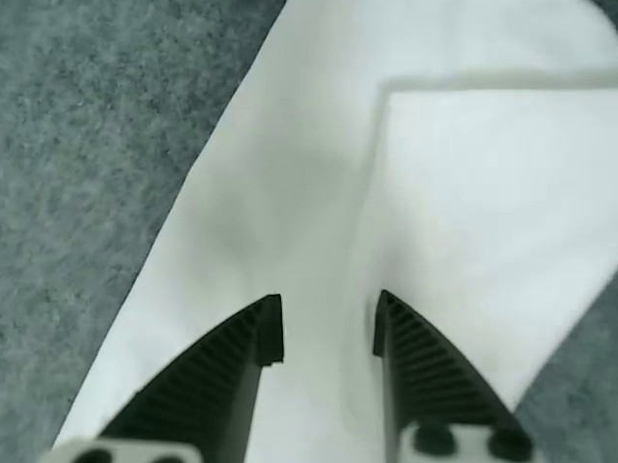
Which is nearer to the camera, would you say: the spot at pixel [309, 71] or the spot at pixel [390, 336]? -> The spot at pixel [390, 336] is nearer.
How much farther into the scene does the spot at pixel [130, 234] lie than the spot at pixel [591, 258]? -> Roughly 3.2 centimeters farther from the camera.
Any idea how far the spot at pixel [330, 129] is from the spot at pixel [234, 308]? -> Straight line: 7.6 centimeters.
